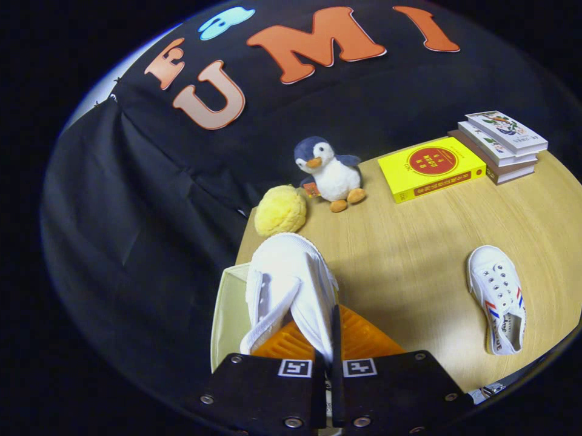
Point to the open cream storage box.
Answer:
(230, 315)

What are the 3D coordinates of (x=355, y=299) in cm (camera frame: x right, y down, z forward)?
(12.1, 18.4, 34.5)

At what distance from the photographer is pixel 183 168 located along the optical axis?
2.884ft

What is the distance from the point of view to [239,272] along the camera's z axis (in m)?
0.36

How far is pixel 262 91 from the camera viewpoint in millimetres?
538

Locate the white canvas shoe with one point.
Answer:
(290, 284)

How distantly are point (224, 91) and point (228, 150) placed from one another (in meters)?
0.31

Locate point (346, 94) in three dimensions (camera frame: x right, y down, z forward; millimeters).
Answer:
(150, -451, 493)

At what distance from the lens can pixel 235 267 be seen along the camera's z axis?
349 millimetres

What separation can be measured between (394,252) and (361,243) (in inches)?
3.24

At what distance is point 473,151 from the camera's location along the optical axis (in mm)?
327

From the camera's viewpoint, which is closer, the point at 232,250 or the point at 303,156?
the point at 303,156

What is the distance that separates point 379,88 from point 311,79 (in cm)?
21.0

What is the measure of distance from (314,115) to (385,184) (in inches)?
14.25

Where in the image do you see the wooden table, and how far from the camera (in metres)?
(418,242), 0.338 metres

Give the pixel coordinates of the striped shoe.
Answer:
[499,300]

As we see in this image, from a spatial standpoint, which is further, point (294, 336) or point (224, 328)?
point (224, 328)

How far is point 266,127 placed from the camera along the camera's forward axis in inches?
26.24

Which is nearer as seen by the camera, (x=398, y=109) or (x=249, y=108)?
(x=398, y=109)

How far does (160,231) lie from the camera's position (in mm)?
803

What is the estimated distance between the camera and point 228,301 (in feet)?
1.13
